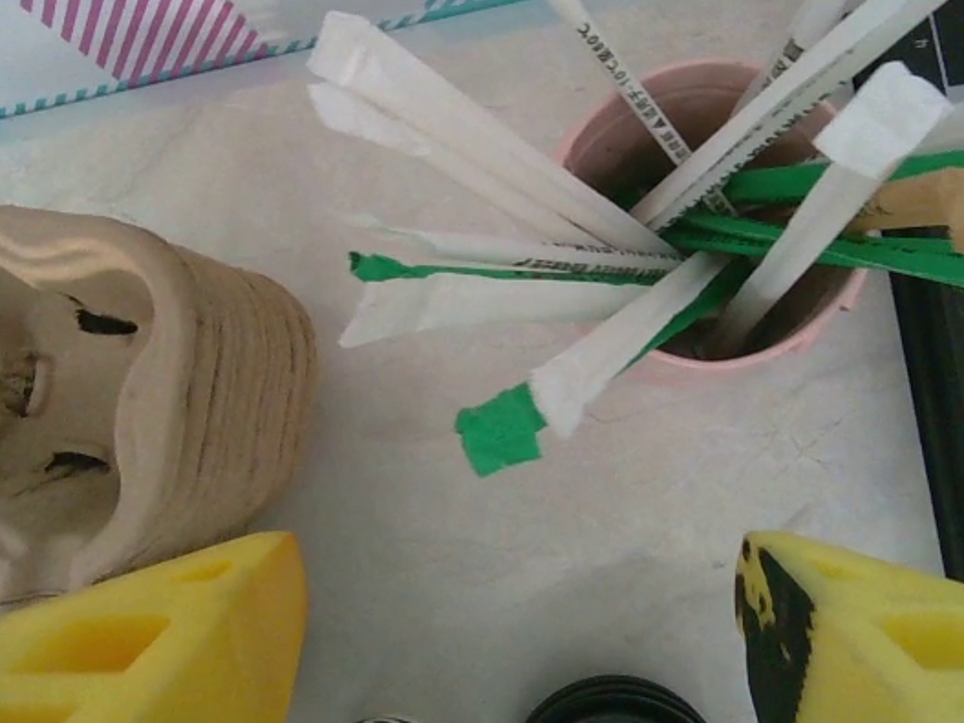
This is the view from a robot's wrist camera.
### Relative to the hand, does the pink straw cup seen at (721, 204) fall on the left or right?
Right

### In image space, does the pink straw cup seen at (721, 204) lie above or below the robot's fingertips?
Above

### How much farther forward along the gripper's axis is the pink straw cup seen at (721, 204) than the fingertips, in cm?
17.0 cm

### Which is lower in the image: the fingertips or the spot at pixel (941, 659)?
The spot at pixel (941, 659)

